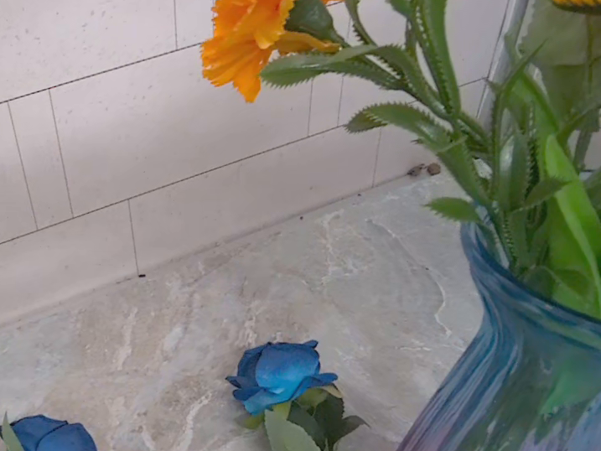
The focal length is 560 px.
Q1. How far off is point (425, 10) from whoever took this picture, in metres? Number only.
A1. 0.221

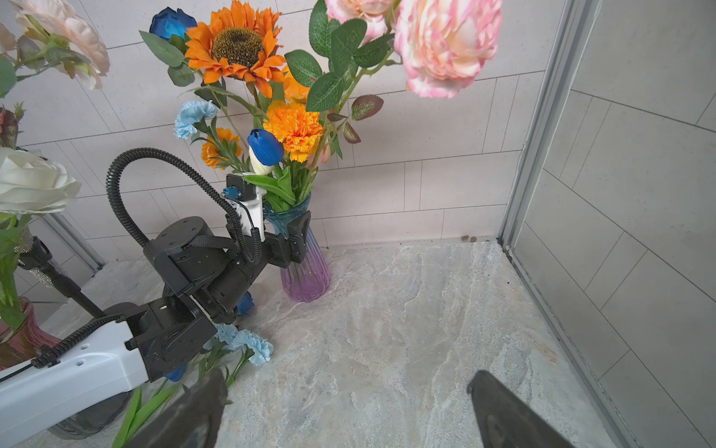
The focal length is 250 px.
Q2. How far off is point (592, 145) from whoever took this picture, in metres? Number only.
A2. 0.386

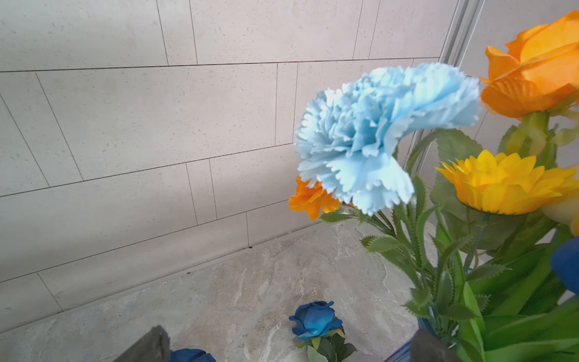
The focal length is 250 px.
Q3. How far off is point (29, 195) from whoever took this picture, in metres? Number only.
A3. 0.342

